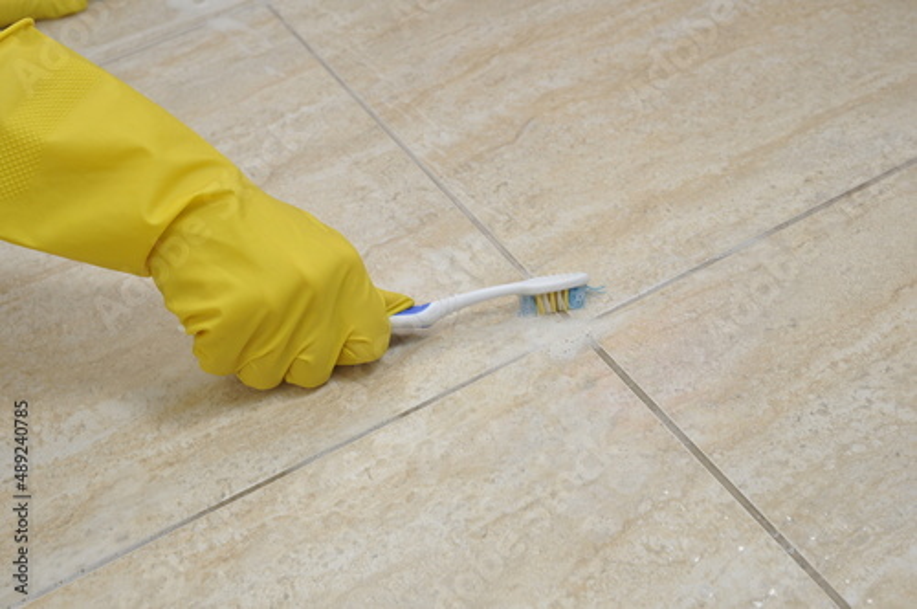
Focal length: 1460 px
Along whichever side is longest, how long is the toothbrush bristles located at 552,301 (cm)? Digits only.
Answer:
2.9
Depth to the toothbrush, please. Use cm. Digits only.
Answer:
65.9
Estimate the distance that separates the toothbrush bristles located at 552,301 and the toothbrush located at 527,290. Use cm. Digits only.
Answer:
1.5
